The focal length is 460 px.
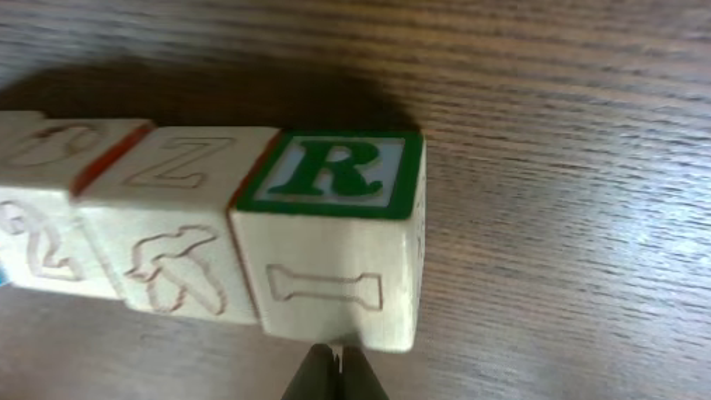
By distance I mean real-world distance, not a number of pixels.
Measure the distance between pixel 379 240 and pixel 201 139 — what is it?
47mm

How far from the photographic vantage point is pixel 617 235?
9.6 centimetres

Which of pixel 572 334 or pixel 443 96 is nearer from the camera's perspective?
pixel 443 96

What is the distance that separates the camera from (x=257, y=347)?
147 mm

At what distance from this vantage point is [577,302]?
10.8 centimetres

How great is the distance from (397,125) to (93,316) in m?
0.133

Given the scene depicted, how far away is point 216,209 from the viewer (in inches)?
2.92

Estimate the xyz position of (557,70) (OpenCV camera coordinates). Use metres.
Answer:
(0.035, -0.022, 0.080)

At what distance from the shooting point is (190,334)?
0.150m

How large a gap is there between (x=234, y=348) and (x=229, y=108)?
8.8 centimetres

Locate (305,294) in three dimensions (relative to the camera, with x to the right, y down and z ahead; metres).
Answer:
(-0.009, 0.016, 0.080)

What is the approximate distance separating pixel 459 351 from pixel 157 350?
10.6 centimetres

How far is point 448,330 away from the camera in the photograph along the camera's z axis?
12.3 centimetres

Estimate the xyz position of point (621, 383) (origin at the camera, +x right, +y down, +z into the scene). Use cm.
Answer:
(6.9, 4.8, 12.1)

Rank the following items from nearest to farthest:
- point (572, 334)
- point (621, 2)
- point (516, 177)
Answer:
point (621, 2) < point (516, 177) < point (572, 334)

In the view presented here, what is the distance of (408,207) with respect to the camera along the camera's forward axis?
2.81 inches

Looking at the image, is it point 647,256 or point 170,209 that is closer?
point 170,209

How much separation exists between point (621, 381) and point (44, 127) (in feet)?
0.509

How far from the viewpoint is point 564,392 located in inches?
5.02

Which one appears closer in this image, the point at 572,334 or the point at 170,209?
the point at 170,209

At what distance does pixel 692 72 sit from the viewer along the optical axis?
0.076 metres

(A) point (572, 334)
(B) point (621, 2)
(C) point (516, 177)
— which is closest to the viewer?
(B) point (621, 2)

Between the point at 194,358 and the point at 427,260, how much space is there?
0.323 ft
